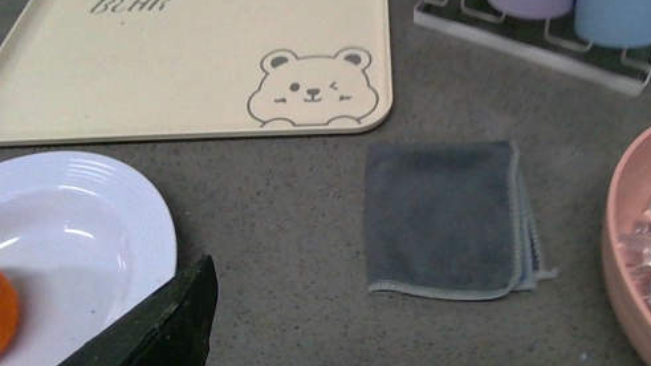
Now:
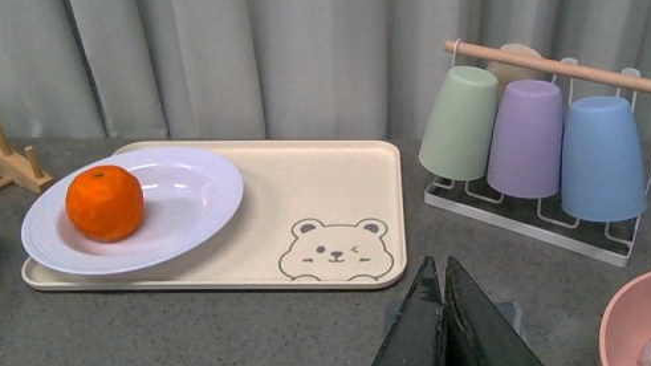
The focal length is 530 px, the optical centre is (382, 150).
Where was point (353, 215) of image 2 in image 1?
[331, 44]
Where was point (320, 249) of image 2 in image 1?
[294, 87]
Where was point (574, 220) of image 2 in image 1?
[587, 42]
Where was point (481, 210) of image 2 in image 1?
[480, 30]
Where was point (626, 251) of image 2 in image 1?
[644, 77]
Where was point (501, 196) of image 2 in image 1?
[503, 16]
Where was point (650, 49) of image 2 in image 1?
out of view
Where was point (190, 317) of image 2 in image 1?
[151, 167]
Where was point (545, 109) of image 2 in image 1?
out of view
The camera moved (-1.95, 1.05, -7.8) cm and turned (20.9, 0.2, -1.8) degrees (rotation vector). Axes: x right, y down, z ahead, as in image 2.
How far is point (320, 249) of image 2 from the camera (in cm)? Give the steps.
Same point in image 1: (294, 87)
Lens distortion: small
Without the rotation = (294, 87) rotated by (-20.9, -0.2, 1.8) degrees = (289, 280)
Shift in x = 289 - 320 = -31 px
Pixels from centre = 289 - 382 = -93 px
Depth = (focal length * move right - pixels from centre * move ahead) / shift = (530 * (-1.95) - (-93) * (-7.8)) / (-31) = (-1033.5 - 725.4) / (-31) = -1758.9 / (-31) = 56.7 cm
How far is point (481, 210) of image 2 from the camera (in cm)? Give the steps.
Same point in image 1: (480, 30)
Lens distortion: small
Without the rotation = (480, 30) rotated by (-20.9, -0.2, 1.8) degrees = (477, 229)
Shift in y = 229 - 210 = 19 px
Pixels from centre = 229 - 150 = 79 px
Depth = (focal length * move down - pixels from centre * move ahead) / shift = (530 * 1.05 - 79 * (-7.8)) / 19 = (556.5 - (-616.2)) / 19 = 1172.7 / 19 = 61.7 cm
